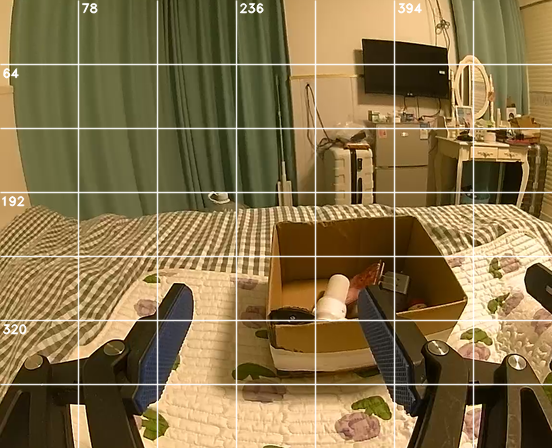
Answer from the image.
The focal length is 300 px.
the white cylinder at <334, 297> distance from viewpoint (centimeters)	38.8
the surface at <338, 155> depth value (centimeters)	181.5
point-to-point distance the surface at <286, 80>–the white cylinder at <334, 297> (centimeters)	206.4
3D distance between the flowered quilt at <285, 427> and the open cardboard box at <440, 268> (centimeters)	26.3
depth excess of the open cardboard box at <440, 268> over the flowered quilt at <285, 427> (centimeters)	7.8
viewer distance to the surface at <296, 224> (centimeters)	42.4
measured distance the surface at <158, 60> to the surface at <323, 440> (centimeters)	230.5
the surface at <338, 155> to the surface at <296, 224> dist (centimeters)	150.2
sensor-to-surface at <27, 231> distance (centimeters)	63.0
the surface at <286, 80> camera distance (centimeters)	207.7
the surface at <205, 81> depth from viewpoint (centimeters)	212.2
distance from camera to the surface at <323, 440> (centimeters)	23.8
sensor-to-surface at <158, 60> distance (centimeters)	181.4
